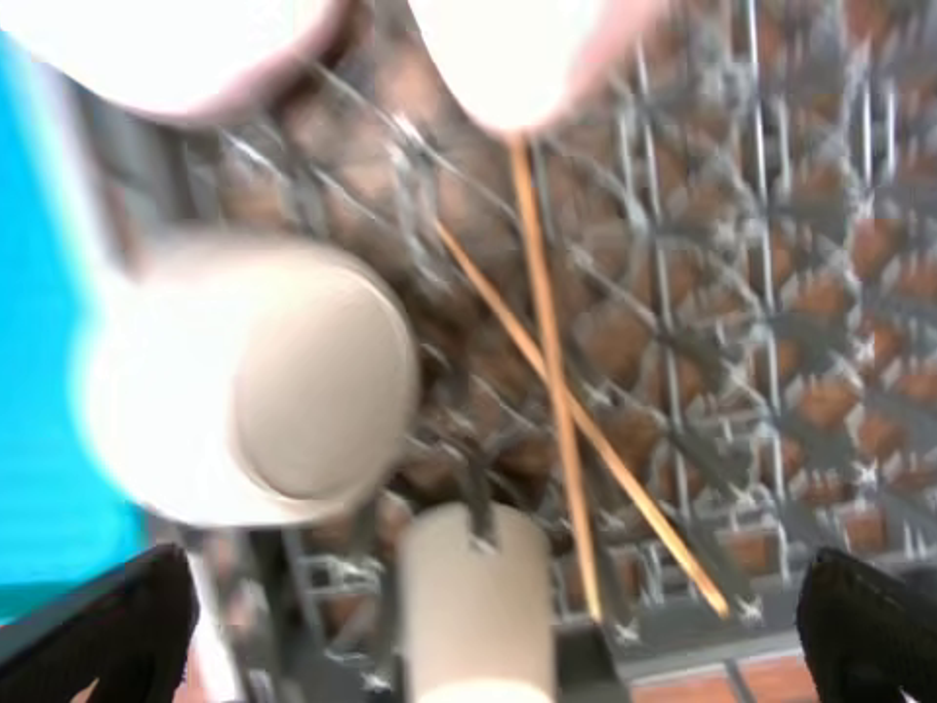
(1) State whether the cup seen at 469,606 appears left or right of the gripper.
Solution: left
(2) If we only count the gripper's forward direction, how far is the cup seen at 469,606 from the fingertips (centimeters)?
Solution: 11.7 centimeters
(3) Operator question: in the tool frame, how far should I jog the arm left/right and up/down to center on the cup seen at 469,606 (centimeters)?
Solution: left: 1.1 centimeters; down: 12.9 centimeters
